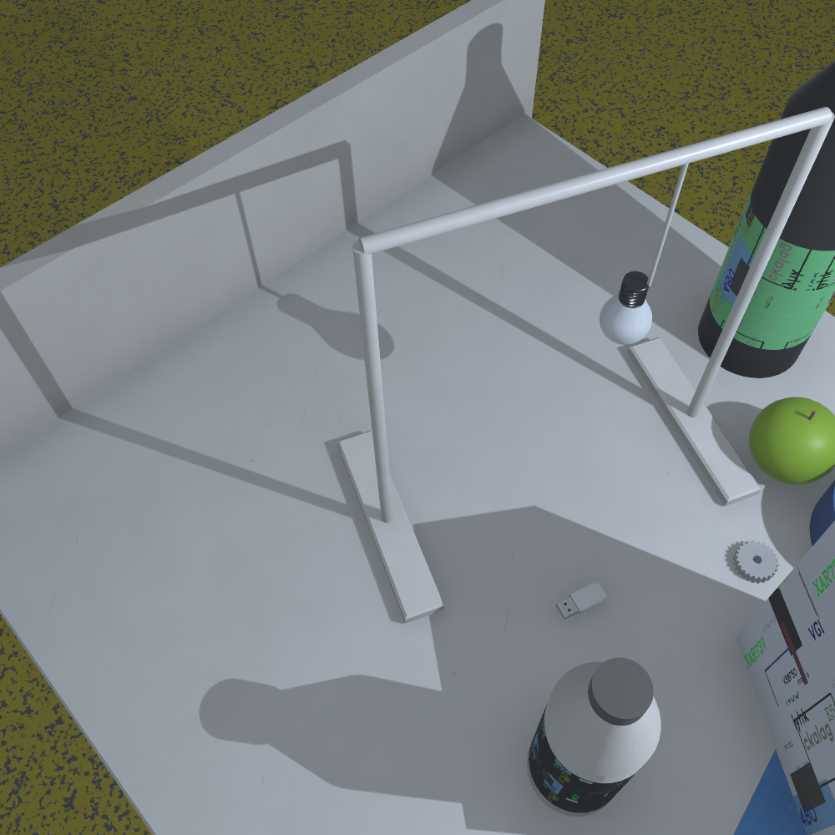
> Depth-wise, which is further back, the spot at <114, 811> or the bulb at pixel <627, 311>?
the spot at <114, 811>
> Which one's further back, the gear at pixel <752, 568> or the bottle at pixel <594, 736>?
the gear
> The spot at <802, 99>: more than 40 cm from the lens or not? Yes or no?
yes
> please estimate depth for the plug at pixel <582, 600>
64.4 cm
